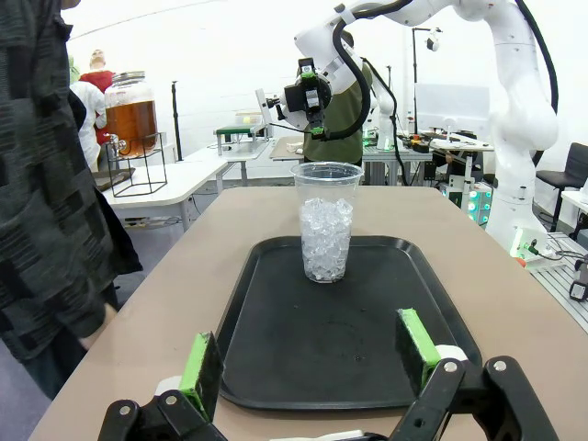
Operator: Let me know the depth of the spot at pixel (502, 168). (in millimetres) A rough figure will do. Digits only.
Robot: 696
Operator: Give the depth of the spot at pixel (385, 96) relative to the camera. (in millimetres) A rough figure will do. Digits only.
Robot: 2139
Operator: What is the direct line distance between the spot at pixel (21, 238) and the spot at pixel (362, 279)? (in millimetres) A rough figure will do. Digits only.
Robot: 437
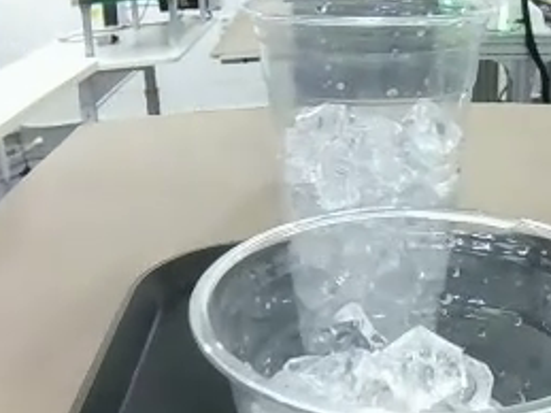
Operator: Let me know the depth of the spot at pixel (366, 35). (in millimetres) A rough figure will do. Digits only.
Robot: 233
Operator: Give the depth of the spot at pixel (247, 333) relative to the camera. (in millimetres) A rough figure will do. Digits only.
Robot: 163
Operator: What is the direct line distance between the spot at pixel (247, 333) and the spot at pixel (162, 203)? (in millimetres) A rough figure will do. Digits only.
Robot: 374
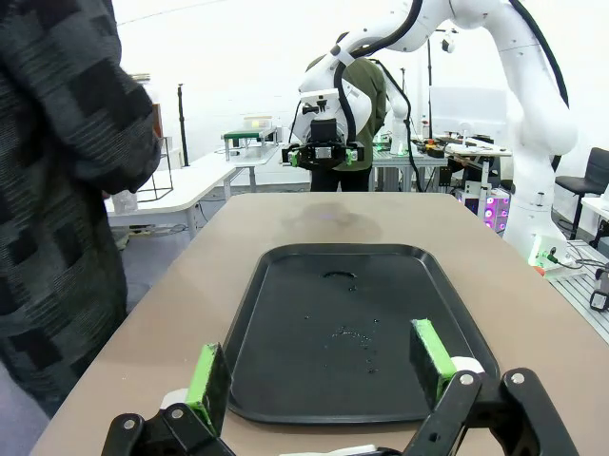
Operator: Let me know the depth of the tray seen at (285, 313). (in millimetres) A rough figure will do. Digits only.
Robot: 404
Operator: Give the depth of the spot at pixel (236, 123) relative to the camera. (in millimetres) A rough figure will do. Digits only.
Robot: 3577
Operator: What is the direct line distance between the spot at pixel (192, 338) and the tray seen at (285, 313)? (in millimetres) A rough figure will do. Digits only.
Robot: 114
